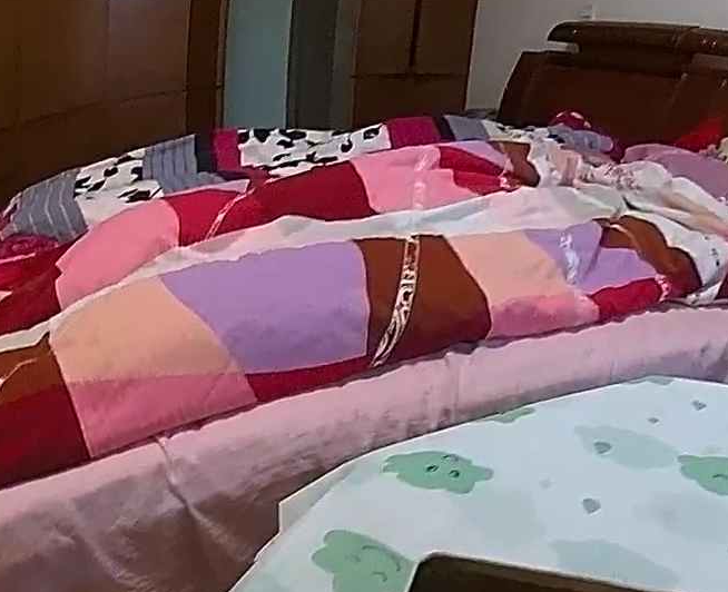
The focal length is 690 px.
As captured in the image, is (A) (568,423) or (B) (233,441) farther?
(B) (233,441)

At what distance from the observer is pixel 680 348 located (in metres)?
1.00

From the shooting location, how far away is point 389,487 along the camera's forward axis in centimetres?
38.7

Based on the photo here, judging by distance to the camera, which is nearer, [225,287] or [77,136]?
[225,287]

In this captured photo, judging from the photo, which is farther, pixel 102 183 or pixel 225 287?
pixel 102 183

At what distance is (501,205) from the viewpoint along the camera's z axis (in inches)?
48.24

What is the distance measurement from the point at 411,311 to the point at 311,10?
3208 mm

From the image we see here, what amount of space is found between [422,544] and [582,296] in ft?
2.52

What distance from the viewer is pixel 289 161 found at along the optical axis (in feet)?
6.53

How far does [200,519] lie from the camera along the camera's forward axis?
0.72m

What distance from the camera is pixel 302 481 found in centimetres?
77.1

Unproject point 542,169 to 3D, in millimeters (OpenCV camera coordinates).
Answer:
(395, -306, 1562)

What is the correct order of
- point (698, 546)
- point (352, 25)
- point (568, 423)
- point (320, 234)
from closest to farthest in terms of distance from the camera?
point (698, 546), point (568, 423), point (320, 234), point (352, 25)

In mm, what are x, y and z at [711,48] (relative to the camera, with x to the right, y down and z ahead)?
(1019, -879, 1941)

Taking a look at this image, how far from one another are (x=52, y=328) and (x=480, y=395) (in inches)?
22.78

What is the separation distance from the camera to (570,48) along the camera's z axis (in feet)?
9.10

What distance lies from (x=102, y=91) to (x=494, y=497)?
9.930 ft

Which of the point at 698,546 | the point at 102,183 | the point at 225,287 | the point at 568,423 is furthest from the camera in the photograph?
the point at 102,183

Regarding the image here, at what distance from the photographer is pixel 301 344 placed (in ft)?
2.74

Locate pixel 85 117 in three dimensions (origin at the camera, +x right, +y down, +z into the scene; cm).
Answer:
(-129.5, -87.5, 288.0)

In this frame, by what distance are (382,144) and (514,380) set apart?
1360 millimetres

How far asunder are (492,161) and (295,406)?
0.82 metres

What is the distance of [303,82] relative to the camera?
3.76m
